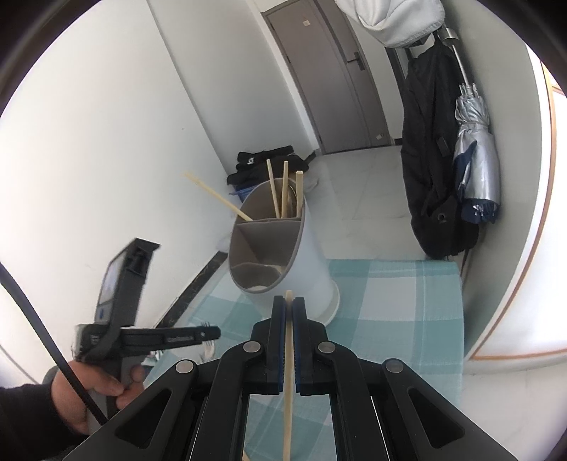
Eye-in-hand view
The surface at (374, 233) and the surface at (275, 414) are 98.4 cm apart.
The range from the camera to the surface at (374, 233) is 103.8 cm.
The surface at (177, 220) sits 108.0 cm from the camera.
The z-distance from the camera to the surface at (306, 365) is 7.1 cm.
The distance between the lens and the surface at (219, 319) is 35.3 cm.
In the depth comparison of the surface at (256, 105) and the surface at (159, 141), the closer one is the surface at (159, 141).
The z-distance from the camera to the surface at (275, 414) is 19.6 cm.
